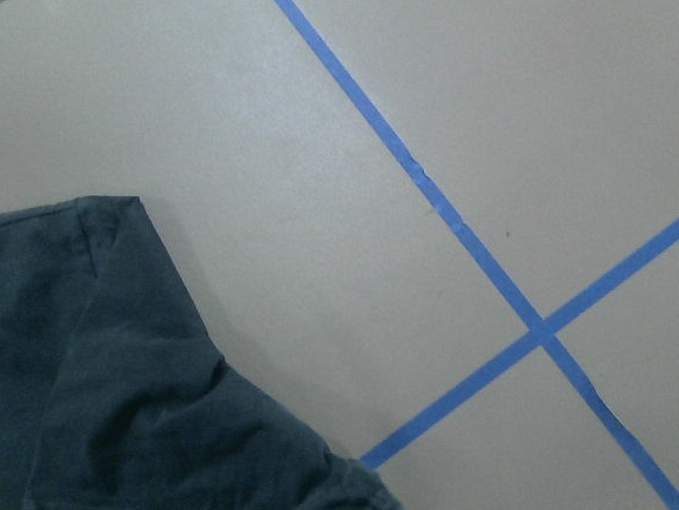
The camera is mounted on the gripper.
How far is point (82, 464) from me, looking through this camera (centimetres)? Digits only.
30.8
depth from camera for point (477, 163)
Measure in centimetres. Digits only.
33.9
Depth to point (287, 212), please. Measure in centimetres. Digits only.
34.3
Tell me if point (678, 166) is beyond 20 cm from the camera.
Yes.
